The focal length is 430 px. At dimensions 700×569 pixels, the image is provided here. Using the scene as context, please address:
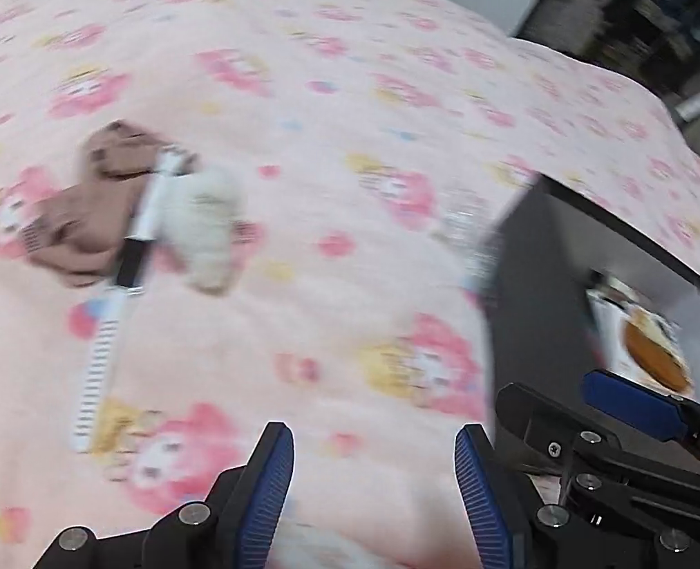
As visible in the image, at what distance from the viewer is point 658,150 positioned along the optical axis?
80.8cm

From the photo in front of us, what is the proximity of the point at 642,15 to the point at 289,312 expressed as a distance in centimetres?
216.5

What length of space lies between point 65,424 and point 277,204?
0.748 feet

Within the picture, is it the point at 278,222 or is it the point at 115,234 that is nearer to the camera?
the point at 115,234

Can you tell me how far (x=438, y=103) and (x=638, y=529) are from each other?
0.584m

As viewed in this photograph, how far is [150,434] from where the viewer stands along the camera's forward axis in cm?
21.0

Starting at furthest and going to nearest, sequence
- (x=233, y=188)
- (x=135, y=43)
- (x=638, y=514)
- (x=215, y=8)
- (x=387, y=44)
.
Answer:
(x=387, y=44), (x=215, y=8), (x=135, y=43), (x=233, y=188), (x=638, y=514)

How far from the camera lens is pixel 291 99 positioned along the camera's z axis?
43.1cm

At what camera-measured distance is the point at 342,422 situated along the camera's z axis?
25.4 cm

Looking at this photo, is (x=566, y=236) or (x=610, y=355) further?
(x=566, y=236)

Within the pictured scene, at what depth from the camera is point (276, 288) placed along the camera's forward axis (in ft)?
0.973

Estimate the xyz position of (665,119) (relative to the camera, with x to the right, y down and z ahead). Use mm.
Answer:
(873, -494, 889)

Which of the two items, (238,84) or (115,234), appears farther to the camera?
(238,84)

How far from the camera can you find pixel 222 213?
290mm

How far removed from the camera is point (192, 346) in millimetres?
252

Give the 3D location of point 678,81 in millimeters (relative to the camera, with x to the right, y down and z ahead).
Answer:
(1623, -1085, 1484)

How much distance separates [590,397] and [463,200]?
0.302m

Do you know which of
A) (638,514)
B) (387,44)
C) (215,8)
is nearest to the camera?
(638,514)

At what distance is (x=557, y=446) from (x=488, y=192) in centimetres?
39.7

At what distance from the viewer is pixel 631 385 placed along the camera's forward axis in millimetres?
155

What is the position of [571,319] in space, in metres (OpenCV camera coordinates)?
(0.145, 0.020, 0.252)

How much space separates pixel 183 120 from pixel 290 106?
0.121 meters

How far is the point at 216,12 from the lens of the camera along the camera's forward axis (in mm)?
437
